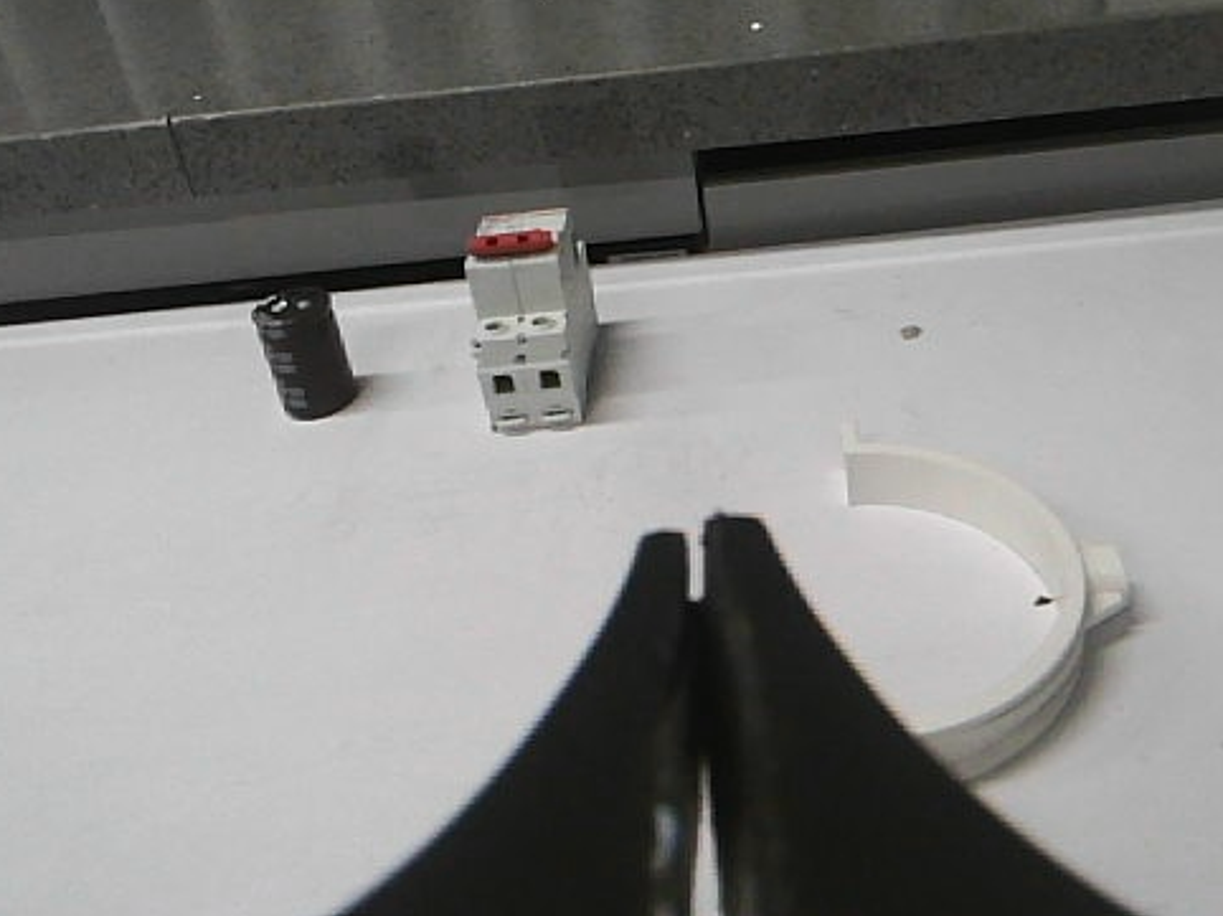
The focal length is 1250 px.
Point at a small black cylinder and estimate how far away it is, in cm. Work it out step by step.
Pixel: (295, 323)
Opposite edges: (285, 293), (326, 415)
Size in the image = sqrt((326 - 285)^2 + (415 - 293)^2) = 129 px
Actual size: about 5.3 cm
Distance from the camera = focal length * actual size / size in the image = 1250 * 5.3 / 129 = 51.4 cm
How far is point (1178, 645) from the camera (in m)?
0.35
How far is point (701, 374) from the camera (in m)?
0.50
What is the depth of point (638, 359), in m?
0.52
